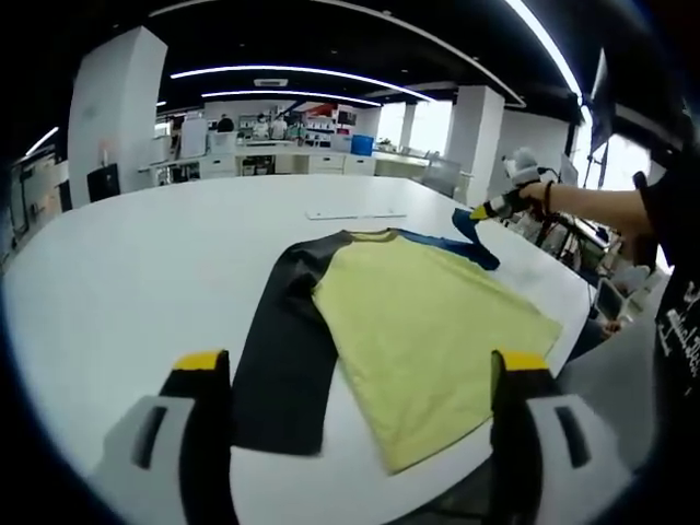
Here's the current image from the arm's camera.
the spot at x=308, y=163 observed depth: 2329 mm.
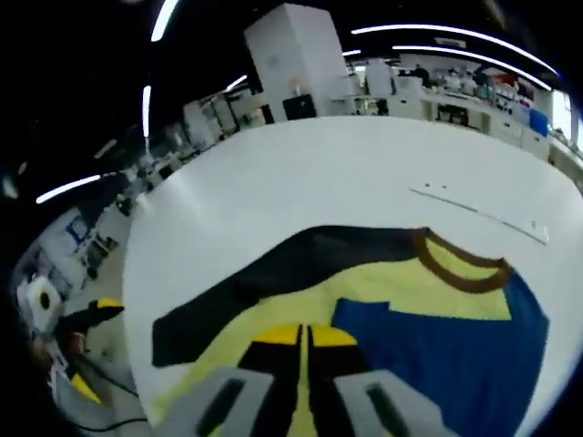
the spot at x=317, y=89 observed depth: 2112 mm.
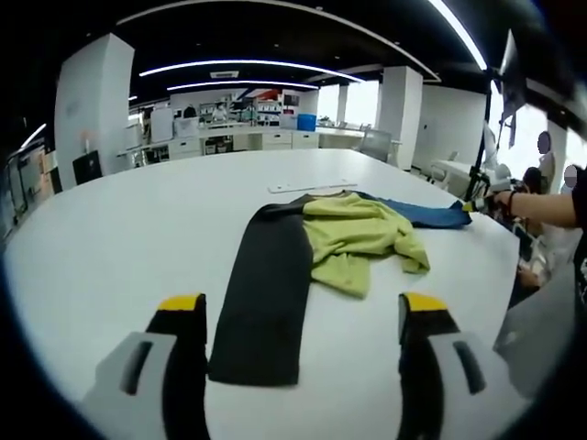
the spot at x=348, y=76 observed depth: 4342 mm.
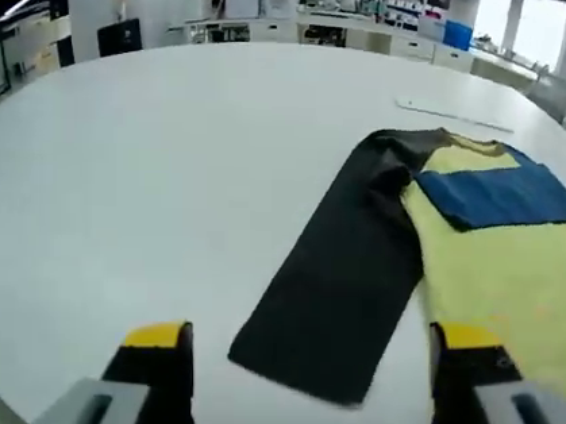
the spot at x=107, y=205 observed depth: 260 mm.
